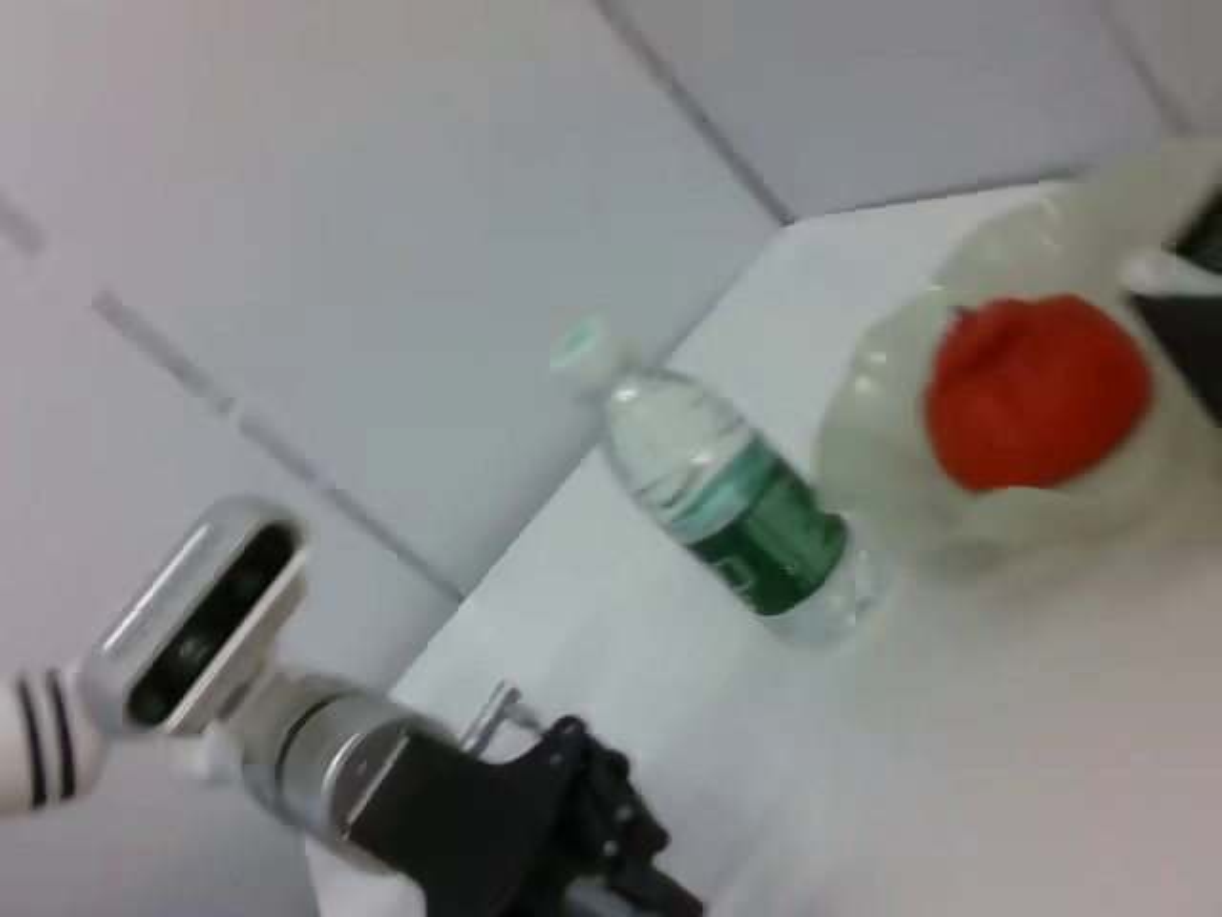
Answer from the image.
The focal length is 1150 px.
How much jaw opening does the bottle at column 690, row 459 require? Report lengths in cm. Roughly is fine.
approx. 6 cm
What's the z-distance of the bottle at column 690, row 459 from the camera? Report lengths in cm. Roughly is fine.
approx. 48 cm
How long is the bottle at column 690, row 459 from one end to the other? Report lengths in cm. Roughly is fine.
approx. 18 cm
